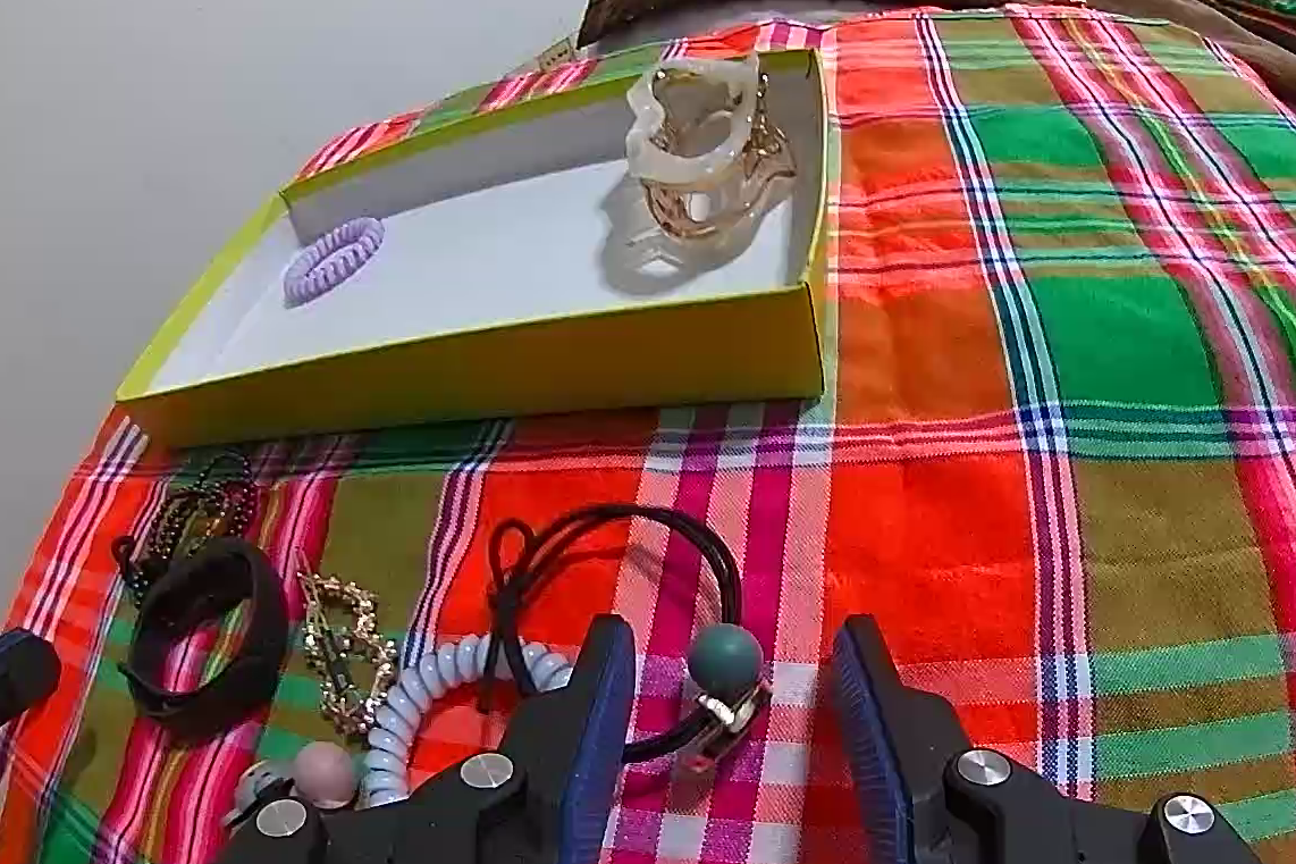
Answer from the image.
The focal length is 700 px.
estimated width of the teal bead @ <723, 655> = 1.3 centimeters.
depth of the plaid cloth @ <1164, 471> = 13.0 centimeters.
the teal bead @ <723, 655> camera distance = 11.7 centimeters.
